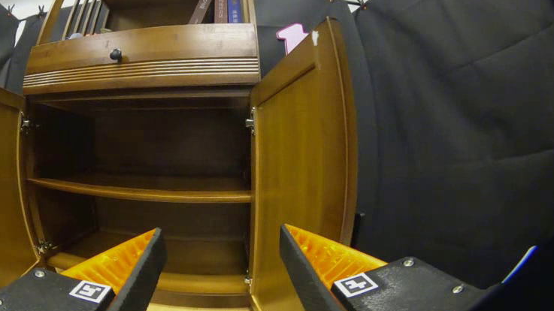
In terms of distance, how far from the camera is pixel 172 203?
2.678 ft

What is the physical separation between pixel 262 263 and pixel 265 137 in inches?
10.40

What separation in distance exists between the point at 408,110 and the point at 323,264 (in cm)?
104.1

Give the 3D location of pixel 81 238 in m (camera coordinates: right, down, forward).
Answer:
(-0.642, 0.378, 0.596)

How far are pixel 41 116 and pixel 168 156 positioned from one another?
46.1 centimetres

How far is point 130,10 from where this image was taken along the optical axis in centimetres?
68.6

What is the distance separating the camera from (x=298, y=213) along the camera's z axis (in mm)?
264

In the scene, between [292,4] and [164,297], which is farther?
[292,4]

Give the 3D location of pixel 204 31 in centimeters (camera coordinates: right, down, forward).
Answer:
(-13.5, -27.9, 40.5)

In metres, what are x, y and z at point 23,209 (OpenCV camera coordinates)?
(-0.572, 0.195, 0.319)

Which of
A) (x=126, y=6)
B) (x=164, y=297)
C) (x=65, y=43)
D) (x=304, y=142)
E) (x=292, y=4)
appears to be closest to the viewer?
(x=304, y=142)

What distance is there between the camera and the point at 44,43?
33.1cm

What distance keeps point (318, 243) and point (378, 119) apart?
43.74 inches

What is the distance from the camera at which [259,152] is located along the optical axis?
431 millimetres

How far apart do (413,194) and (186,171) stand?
3.065 feet

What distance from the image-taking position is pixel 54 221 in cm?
45.6

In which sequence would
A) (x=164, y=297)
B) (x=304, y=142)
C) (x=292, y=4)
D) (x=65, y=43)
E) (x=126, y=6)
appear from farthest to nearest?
(x=292, y=4) > (x=126, y=6) > (x=164, y=297) > (x=65, y=43) > (x=304, y=142)

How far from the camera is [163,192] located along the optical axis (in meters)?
0.47

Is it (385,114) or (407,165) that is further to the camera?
(385,114)

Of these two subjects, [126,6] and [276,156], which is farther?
[126,6]

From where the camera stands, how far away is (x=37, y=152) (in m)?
0.39

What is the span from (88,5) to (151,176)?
86.3 centimetres

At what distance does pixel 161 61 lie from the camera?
0.39m
